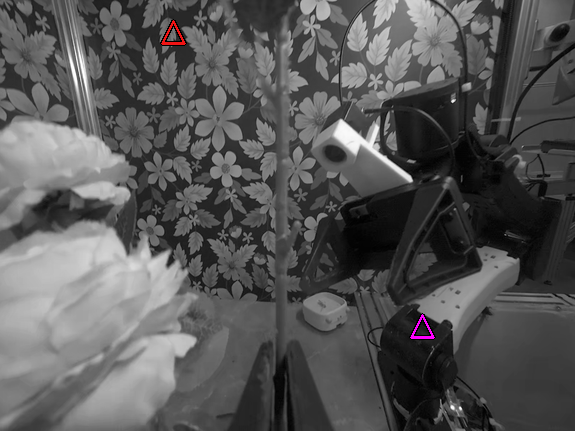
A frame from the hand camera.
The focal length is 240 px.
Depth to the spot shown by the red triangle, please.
580 mm
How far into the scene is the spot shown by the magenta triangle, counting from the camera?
330 mm
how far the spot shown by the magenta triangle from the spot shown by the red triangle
764 mm
